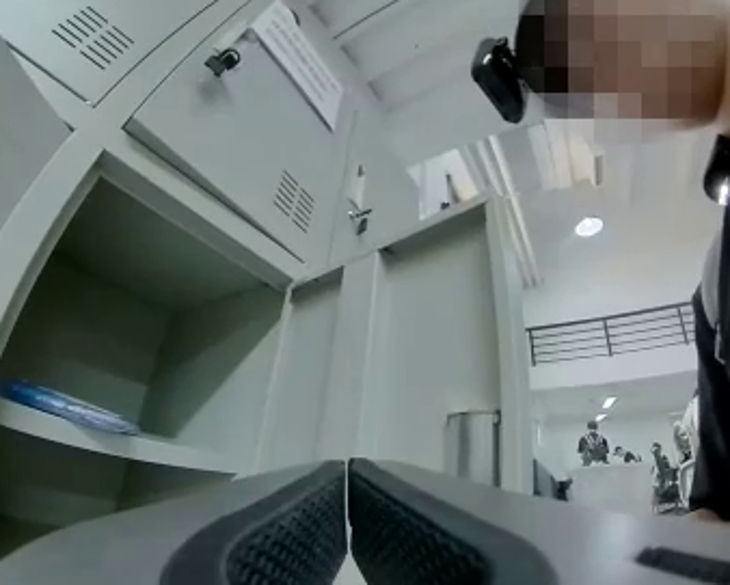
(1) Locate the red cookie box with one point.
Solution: Can't see any red cookie box.
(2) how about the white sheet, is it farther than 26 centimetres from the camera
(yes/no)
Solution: Yes.
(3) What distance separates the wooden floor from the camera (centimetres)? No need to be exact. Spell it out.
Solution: Not found.
